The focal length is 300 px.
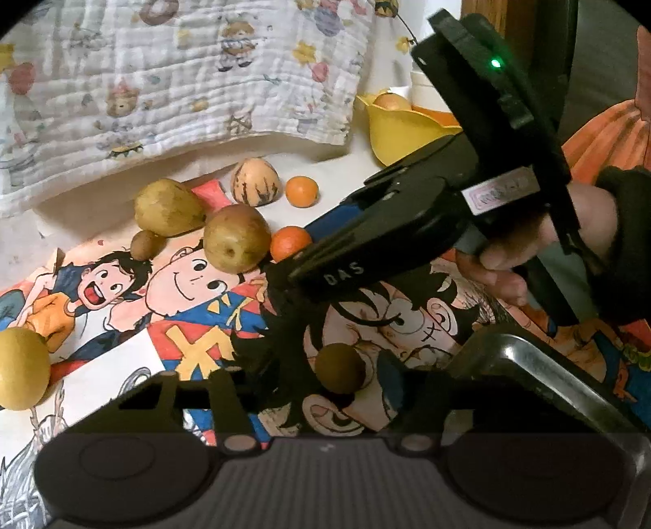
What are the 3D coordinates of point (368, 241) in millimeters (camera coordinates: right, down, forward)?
(15, -16, 117)

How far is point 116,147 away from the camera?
0.622ft

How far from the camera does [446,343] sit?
192 millimetres

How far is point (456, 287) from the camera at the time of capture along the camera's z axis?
0.759 feet

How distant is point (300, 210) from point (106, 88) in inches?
9.08

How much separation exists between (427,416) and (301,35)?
345 millimetres

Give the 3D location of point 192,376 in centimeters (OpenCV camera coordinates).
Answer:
(-8.2, 5.7, 16.2)

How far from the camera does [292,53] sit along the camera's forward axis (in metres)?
0.250

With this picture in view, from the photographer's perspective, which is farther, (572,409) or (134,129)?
(134,129)

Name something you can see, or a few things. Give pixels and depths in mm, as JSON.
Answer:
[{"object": "yellow bowl", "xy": [399, 130], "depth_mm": 315}]

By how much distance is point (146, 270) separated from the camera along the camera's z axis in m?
0.231

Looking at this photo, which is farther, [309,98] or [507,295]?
[309,98]

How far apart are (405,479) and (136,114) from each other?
297 mm

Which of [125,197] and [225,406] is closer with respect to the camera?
[225,406]

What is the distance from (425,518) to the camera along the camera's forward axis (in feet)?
0.117

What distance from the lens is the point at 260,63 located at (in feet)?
0.793

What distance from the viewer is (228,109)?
0.838ft

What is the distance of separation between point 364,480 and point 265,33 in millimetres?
342
